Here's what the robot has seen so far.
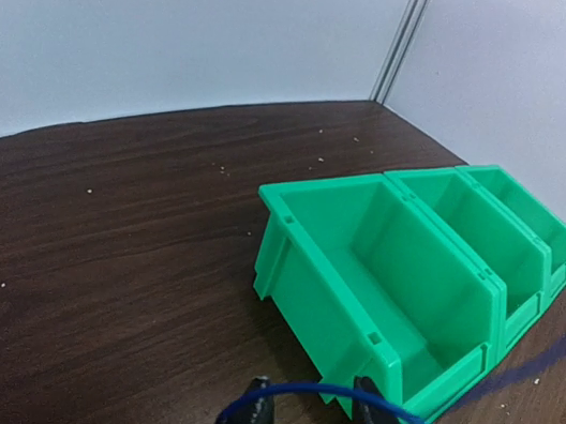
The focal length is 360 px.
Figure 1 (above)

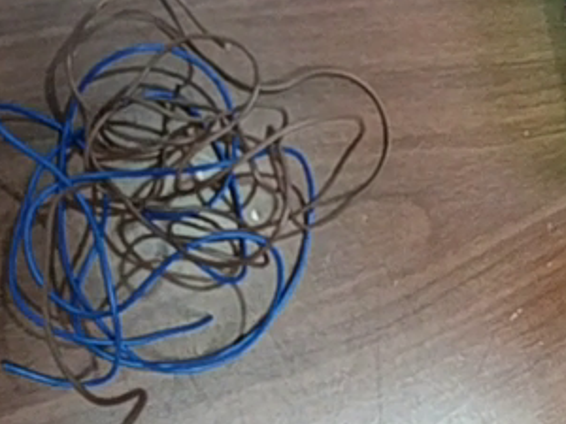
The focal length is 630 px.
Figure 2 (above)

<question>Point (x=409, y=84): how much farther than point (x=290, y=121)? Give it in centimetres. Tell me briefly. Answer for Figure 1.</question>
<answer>Something like 20.7 centimeters.</answer>
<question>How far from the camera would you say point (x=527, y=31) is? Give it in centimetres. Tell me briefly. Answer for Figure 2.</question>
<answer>Around 29.7 centimeters.</answer>
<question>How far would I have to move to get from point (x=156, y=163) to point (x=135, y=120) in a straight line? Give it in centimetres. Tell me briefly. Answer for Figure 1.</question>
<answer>About 10.0 centimeters, straight-line.</answer>
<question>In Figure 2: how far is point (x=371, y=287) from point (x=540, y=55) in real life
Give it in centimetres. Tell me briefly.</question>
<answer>It's about 15.3 centimeters.</answer>
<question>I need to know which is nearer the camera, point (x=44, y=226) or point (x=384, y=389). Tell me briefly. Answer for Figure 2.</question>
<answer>Point (x=44, y=226), I think.</answer>
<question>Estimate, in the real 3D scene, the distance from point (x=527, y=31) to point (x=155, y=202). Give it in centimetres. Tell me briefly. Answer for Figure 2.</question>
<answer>Around 20.6 centimeters, point to point.</answer>
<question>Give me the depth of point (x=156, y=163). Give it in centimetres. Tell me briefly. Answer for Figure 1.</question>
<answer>Somewhere near 36.2 centimeters.</answer>
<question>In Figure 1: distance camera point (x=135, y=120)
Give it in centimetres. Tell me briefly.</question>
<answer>That's 41.8 centimeters.</answer>
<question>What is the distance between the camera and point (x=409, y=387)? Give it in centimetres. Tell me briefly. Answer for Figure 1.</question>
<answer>22.9 centimeters from the camera.</answer>
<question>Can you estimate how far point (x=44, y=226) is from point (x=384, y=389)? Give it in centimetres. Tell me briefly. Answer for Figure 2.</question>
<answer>I get 14.3 centimeters.</answer>
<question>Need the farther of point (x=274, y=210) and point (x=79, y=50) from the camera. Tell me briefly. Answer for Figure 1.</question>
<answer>Point (x=79, y=50).</answer>
